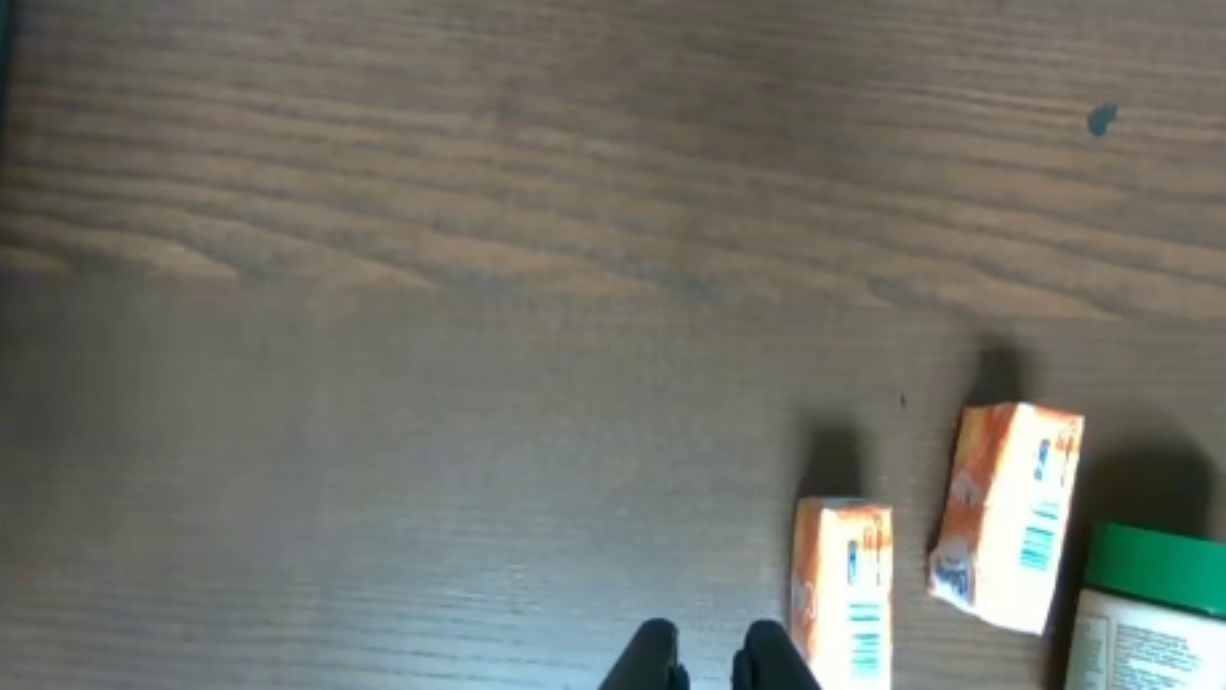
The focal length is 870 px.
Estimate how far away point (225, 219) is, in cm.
32.6
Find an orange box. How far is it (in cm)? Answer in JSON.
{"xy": [995, 558], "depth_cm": 28.7}
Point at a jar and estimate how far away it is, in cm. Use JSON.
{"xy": [1179, 654], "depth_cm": 27.8}
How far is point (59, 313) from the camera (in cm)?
31.8
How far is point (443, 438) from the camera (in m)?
0.325
